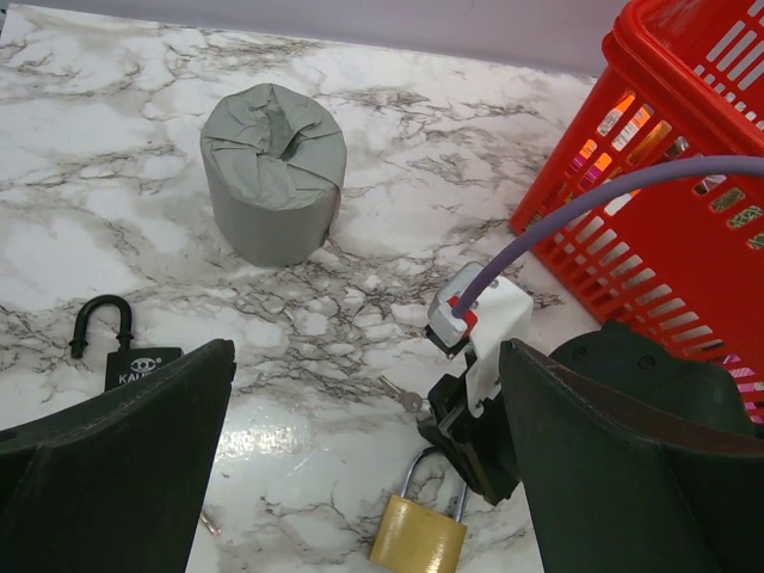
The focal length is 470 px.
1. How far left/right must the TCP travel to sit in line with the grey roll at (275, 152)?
I'd say 7 centimeters to the left.
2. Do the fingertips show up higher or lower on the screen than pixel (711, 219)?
In the 2D image, the fingertips appear lower than pixel (711, 219).
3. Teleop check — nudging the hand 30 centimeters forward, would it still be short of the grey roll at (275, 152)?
no
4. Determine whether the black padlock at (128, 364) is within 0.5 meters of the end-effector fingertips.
yes
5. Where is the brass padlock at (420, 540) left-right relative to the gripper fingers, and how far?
3 centimeters to the right, roughly.
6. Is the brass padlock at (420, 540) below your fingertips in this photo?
Yes.
